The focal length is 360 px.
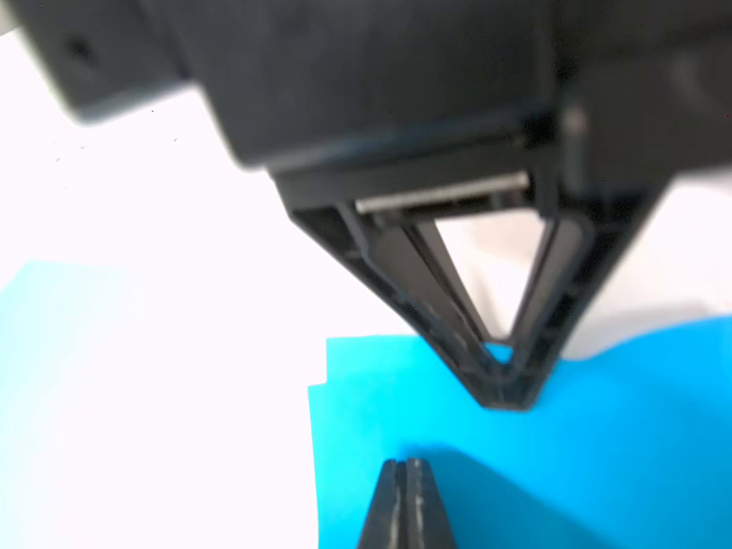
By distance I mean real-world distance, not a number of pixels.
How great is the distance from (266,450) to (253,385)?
0.071 ft

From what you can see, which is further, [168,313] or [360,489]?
[168,313]

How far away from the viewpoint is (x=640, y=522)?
0.272 ft

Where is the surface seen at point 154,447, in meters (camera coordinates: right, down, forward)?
(-0.069, 0.053, 0.124)

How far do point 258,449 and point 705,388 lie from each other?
0.14 metres

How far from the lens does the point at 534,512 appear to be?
8.9cm

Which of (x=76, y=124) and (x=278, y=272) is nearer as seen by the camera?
(x=278, y=272)

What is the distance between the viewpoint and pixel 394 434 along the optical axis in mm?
107

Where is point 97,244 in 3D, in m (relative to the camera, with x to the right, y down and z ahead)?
(-0.130, -0.014, 0.187)

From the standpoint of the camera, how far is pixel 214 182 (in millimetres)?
195

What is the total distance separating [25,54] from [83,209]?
26.7 centimetres

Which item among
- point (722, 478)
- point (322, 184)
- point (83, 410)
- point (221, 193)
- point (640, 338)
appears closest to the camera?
point (322, 184)

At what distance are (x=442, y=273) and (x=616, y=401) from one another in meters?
0.06

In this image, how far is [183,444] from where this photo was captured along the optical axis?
122 mm

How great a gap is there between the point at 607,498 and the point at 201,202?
0.649 feet

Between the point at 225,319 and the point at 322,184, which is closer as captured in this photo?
the point at 322,184

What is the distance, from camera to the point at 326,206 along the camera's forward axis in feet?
0.21

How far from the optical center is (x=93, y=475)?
123 mm

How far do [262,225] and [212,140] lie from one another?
8.1cm

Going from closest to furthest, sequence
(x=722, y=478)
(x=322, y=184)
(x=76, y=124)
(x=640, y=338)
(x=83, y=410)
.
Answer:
(x=322, y=184) < (x=722, y=478) < (x=640, y=338) < (x=83, y=410) < (x=76, y=124)

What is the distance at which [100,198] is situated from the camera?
8.16 inches

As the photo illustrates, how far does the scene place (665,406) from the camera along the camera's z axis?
0.09 m

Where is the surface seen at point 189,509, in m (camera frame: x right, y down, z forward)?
(-0.052, 0.065, 0.110)
